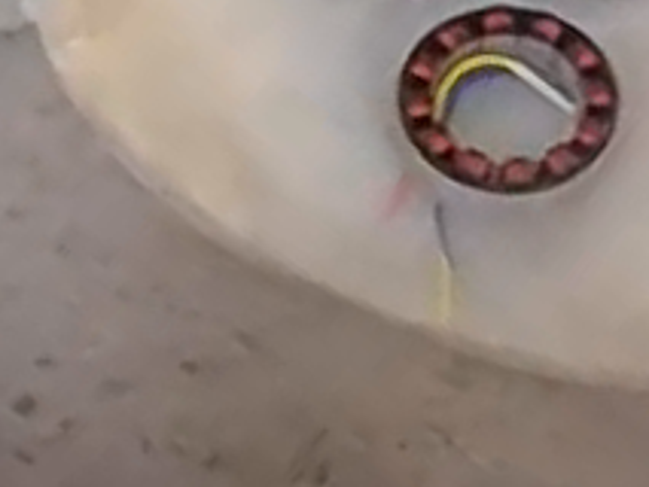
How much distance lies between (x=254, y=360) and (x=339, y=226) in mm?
84

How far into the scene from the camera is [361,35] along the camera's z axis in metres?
0.978

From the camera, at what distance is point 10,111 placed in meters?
0.997

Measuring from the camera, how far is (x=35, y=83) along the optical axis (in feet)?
3.322

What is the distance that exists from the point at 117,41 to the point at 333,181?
0.457 feet

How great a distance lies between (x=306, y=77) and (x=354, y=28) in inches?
1.65

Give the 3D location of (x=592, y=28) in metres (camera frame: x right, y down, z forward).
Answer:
(0.150, -0.120, 1.025)

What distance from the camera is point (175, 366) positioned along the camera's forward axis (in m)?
0.945

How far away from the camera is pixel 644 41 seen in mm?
1018

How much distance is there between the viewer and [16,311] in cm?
95.2

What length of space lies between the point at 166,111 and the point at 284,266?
0.102 metres

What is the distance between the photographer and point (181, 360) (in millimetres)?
947

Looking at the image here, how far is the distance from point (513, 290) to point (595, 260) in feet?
0.148

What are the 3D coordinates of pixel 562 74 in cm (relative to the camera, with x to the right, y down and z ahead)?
(12.6, -8.9, 96.9)

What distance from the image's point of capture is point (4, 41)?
1023mm

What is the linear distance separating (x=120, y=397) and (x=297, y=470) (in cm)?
10.0

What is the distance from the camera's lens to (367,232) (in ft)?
3.138

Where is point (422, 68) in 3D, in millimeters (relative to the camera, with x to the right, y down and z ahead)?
(51, -93, 966)
